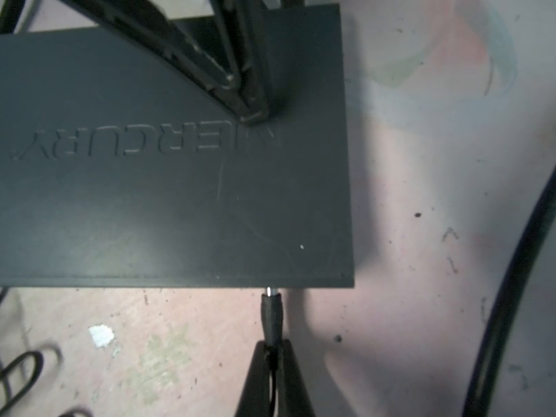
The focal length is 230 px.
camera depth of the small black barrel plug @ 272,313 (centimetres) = 8.6
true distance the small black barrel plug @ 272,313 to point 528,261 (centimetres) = 9.7
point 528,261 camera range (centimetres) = 9.0
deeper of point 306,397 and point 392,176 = point 392,176
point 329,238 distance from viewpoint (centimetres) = 8.5
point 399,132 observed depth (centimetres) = 11.3
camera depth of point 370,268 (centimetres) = 10.2
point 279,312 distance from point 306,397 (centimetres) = 2.6
